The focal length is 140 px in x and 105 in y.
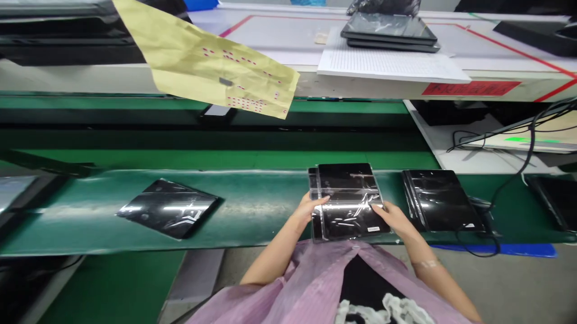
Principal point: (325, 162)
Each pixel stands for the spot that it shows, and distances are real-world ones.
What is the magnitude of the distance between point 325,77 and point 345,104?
2.531 feet

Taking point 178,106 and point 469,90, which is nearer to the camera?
point 469,90

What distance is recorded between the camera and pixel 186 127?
0.817 metres

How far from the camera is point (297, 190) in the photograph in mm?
581

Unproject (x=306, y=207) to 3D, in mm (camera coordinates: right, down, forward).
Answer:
(-49, 154, 369)

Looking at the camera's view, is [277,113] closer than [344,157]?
Yes

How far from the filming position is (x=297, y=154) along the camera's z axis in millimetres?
692

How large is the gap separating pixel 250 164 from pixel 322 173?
0.319 m

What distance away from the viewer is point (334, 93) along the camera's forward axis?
238 millimetres

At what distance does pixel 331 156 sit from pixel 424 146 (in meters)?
0.534

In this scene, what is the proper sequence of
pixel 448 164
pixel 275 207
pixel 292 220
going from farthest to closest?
pixel 448 164 > pixel 275 207 > pixel 292 220

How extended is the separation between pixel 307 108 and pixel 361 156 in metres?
0.507

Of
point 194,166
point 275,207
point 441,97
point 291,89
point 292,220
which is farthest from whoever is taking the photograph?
point 194,166

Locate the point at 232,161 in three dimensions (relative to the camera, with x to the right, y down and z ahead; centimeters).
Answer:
(-40.8, -0.4, 62.4)

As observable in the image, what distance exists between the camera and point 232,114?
0.782 meters

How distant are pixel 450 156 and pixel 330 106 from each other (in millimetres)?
727

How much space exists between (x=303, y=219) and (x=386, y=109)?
928 mm

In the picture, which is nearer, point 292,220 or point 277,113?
point 277,113

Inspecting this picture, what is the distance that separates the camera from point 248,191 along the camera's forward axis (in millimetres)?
559

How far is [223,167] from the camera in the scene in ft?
1.990

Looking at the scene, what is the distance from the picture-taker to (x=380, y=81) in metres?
0.218

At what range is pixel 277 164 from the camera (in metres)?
0.637

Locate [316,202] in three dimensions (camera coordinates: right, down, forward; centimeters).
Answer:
(-2.4, 14.0, 37.7)
